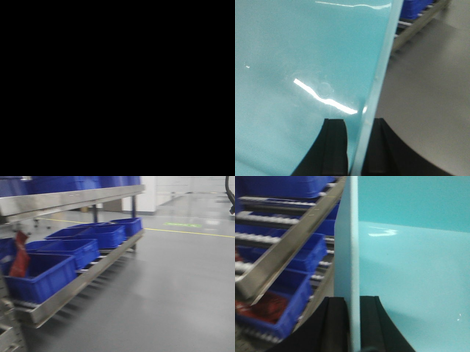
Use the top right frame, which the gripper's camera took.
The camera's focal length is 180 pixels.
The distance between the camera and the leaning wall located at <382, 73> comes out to 0.117 m.
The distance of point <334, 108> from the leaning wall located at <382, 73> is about 0.073 m.
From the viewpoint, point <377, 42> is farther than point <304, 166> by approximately 0.115 m.
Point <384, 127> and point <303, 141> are 0.108 m apart.
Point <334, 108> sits 0.172 m from the camera.
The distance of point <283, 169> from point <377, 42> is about 0.156 m.
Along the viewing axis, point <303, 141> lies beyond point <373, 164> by 0.100 m.
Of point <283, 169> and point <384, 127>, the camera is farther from point <283, 169>.
